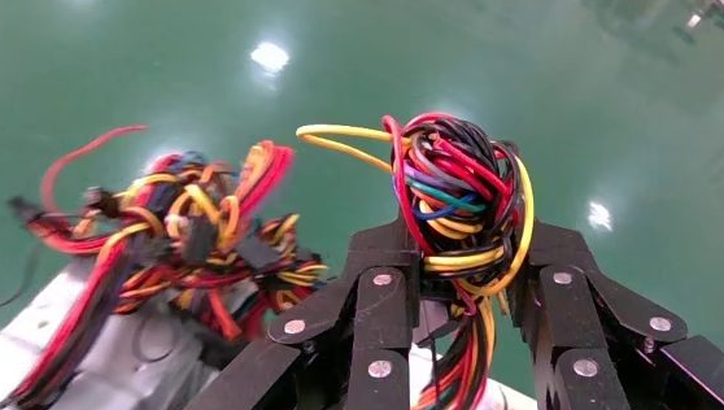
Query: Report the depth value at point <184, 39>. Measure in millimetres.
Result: ~2118 mm
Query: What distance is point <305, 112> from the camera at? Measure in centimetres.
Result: ~208.4 cm
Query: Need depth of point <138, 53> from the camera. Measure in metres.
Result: ~1.976 m
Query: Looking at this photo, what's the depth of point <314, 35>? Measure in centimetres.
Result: ~245.7 cm
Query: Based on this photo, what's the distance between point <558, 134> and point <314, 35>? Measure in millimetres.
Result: ~1195 mm
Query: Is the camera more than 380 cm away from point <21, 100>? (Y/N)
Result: N
